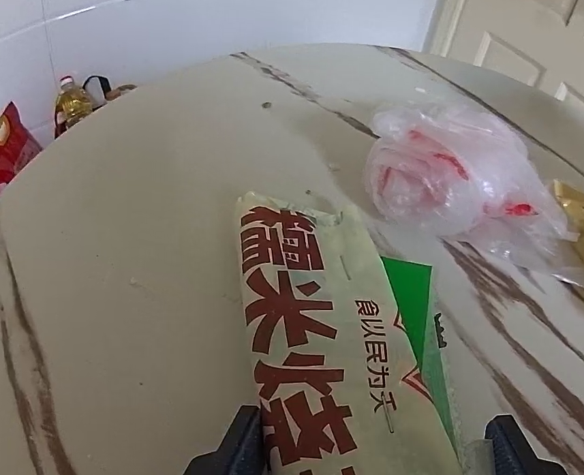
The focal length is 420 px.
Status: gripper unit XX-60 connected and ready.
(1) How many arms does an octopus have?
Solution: An octopus has eight arms.
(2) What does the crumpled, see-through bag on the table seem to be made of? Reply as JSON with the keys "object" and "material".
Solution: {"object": "crumpled bag", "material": "plastic"}
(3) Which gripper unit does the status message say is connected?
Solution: The connected gripper unit is XX-60.
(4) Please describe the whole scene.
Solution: A cream packet with large dark red Chinese characters is at the front of a pale table with brown streaks, next to dark gripper tips at the bottom edge. Behind it is a crumpled clear plastic bag with red marks, and something green shows beside the packet. In the background, a bottle of yellow liquid and a red item stand beyond the table near a pale wall.
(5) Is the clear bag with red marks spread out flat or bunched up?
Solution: The clear bag is bunched up into a loose, crumpled heap.
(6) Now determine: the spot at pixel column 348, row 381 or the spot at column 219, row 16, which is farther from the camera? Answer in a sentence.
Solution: Comparing how far the spot at pixel column 348, row 381 and the spot at column 219, row 16 are from the camera, the farther is the spot at column 219, row 16.
